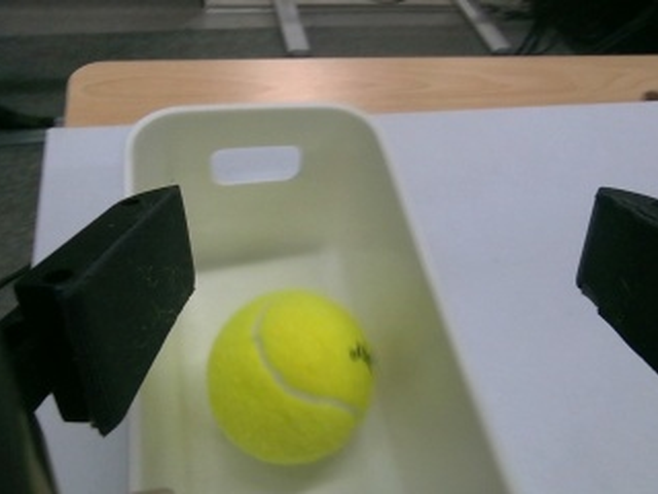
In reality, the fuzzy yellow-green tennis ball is 6.2 centimetres wide.
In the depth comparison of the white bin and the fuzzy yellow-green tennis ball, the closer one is the fuzzy yellow-green tennis ball.
